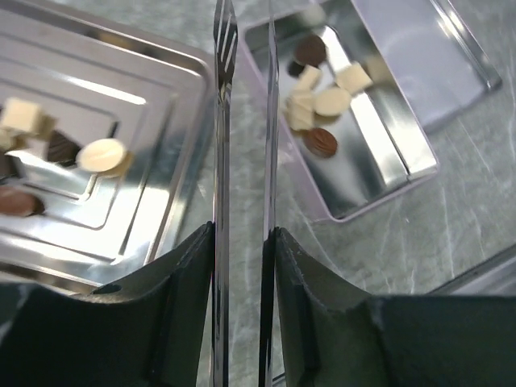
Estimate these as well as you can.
Operator: Which side of the frame, left or right, holds the tray located at <105, 78>?
Robot: Left.
Operator: If this photo were printed as a transparency, would the tray located at <105, 78> appear on the left or right when viewed face-up?
Robot: Left.
